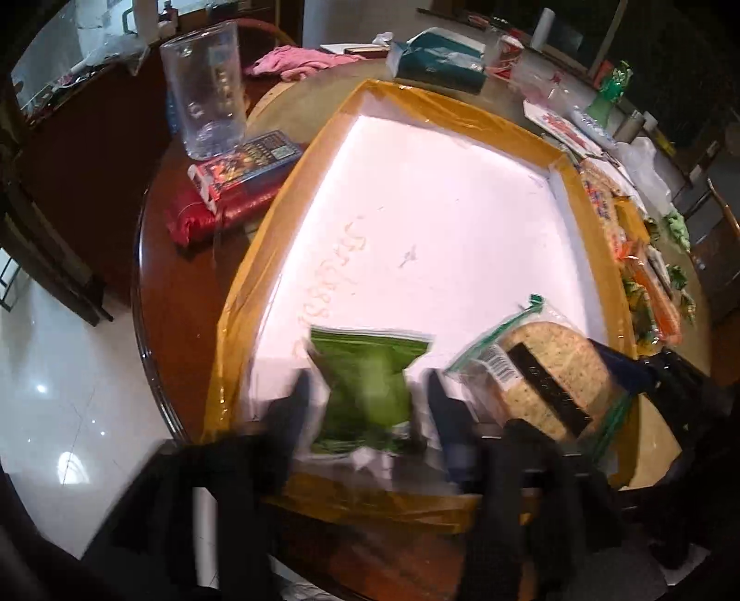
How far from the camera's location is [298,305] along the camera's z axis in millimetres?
145

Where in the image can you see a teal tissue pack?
(440, 60)

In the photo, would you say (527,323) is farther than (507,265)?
No

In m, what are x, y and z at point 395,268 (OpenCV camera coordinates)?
(0.016, -0.022, 0.165)

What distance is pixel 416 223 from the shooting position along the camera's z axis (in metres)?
0.183

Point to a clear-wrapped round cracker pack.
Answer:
(541, 370)

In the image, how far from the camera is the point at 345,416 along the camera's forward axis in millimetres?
105

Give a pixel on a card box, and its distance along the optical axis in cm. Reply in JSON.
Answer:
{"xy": [241, 171], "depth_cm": 19.4}

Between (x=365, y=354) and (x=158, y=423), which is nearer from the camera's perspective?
(x=365, y=354)

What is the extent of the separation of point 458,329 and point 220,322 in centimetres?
12.0

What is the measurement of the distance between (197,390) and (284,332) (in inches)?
3.12

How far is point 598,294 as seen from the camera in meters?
0.164

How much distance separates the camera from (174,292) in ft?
0.579

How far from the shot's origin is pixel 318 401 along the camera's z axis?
4.47 inches

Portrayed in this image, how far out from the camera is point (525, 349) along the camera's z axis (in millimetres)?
129

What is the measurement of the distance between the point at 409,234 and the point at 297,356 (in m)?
0.103

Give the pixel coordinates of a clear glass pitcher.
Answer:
(208, 93)

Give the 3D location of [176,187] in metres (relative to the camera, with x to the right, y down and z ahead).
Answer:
(-0.194, -0.120, 0.223)

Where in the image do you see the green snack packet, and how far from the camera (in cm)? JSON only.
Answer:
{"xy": [366, 389], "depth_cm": 10.5}

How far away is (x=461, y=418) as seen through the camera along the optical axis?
0.086 m

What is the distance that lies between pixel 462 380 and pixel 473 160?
0.206 m

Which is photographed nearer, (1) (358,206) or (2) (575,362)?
(2) (575,362)
